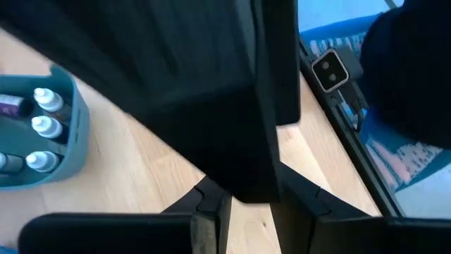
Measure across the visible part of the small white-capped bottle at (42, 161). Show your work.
Actual size ~ 1.8 cm
Endpoints: (42, 151), (42, 172)
Size in the image = 172 - 151 = 21 px
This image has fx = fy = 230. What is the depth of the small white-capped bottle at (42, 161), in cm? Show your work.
Distance = focal length * actual size / size in the image = 230 * 1.8 / 21 = 19.7 cm
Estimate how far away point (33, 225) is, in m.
0.04
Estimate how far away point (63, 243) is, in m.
0.04
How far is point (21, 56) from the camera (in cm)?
25.0
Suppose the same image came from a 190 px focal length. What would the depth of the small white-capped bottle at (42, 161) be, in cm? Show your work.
Distance = focal length * actual size / size in the image = 190 * 1.8 / 21 = 16.3 cm
